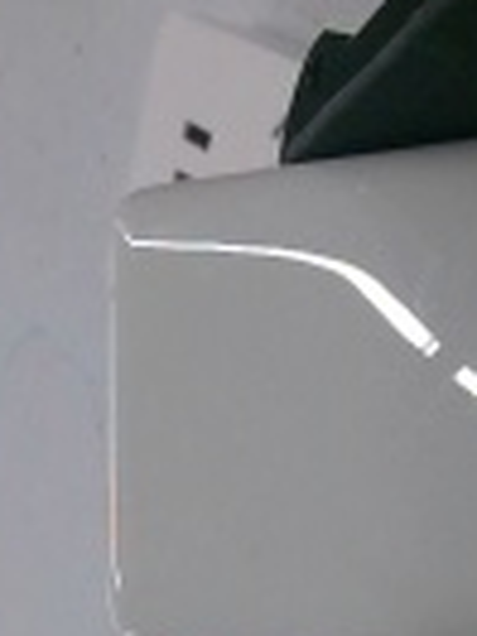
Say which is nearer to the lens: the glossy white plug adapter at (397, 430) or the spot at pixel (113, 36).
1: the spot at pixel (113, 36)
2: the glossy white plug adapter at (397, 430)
2
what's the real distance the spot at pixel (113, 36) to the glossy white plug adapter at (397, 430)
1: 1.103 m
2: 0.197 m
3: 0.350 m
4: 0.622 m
3
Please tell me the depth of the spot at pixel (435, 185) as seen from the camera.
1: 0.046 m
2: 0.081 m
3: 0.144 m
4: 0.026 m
2
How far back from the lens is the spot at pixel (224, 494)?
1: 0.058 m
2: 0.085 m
2
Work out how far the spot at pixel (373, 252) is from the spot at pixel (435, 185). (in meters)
0.007 m
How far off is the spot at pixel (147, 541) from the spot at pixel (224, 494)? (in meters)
0.009 m
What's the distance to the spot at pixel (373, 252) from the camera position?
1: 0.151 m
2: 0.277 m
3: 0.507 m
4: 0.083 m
4
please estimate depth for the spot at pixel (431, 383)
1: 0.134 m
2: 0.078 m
2
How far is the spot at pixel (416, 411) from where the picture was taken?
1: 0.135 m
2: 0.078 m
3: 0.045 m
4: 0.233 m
2
